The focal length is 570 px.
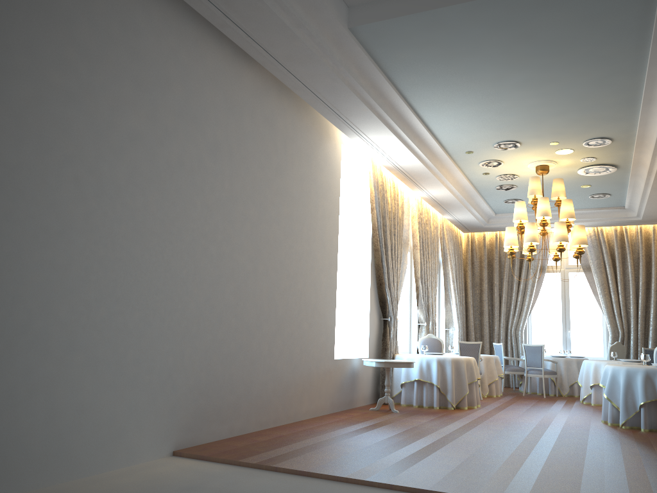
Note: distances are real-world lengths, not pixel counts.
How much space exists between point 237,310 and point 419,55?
3559mm

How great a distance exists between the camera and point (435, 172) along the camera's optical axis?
34.0 feet

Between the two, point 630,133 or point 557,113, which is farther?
point 630,133

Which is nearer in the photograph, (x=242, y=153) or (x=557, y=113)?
(x=242, y=153)

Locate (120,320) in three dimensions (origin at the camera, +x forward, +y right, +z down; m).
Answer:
(4.66, -1.70, 0.60)

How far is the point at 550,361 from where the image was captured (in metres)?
12.1

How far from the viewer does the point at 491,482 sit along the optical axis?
4.45 metres

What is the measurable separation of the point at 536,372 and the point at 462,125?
623cm

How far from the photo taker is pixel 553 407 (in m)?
10.0

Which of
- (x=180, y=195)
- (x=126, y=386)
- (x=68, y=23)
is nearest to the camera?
(x=68, y=23)

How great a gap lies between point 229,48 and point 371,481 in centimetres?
459

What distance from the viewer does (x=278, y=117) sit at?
7.12m

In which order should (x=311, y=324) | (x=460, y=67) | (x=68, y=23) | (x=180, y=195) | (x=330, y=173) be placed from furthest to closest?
(x=330, y=173) > (x=311, y=324) > (x=460, y=67) > (x=180, y=195) > (x=68, y=23)

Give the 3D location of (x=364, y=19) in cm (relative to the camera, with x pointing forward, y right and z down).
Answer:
(597, 38, -238)

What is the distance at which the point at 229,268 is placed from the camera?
6057 millimetres

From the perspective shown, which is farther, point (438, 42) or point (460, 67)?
point (460, 67)

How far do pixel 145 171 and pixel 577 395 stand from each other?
11.0 m

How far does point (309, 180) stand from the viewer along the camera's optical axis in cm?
783

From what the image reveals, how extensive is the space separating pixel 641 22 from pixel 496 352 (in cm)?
913

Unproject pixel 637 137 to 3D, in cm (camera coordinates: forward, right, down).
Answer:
(871, 473, -166)

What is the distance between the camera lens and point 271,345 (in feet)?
22.2

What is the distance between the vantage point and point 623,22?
5.74 m

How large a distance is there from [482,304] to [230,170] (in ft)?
34.7
